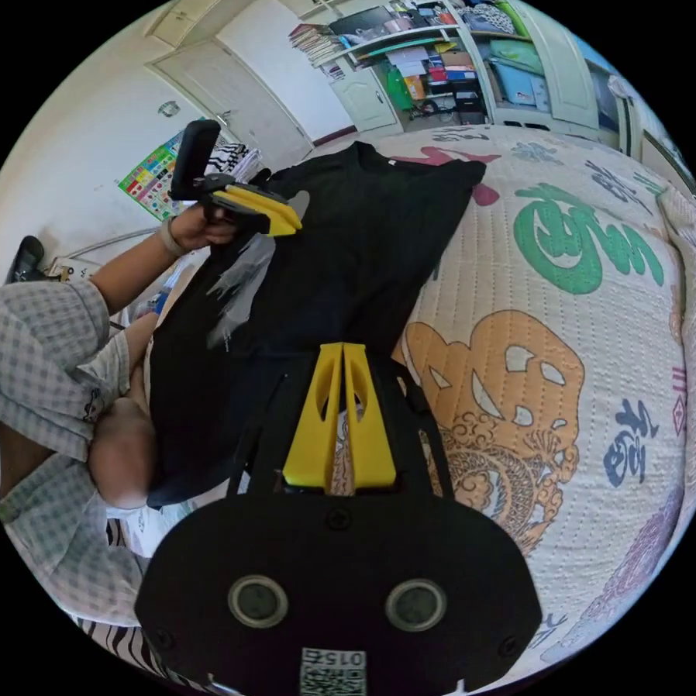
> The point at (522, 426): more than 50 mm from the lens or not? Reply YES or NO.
YES
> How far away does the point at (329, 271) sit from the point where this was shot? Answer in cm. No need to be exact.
20 cm
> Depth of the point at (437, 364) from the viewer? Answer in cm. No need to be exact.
13 cm
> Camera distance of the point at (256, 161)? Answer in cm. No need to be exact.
43 cm
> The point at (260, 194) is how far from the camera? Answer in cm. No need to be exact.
21 cm
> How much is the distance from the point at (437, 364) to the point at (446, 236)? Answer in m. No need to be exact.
0.11 m
